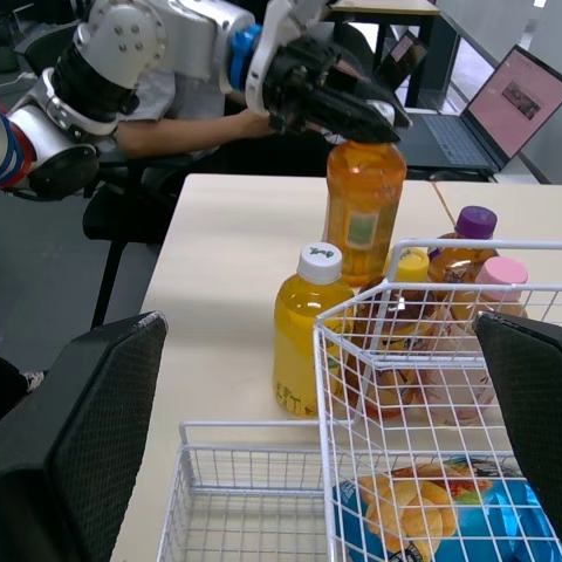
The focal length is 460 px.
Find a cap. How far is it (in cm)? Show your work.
Position in the image: (475, 223)
Endpoints: (458, 217), (495, 229)
Size in the image = sqrt((495 - 458)^2 + (229 - 217)^2) = 39 px
Actual size: about 2.9 cm
Distance = focal length * actual size / size in the image = 460 * 2.9 / 39 = 34.2 cm
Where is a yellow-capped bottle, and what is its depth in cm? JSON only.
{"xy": [316, 287], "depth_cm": 31.4}
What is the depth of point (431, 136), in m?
1.135
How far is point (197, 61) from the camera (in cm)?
33.5
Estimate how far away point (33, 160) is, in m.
0.368
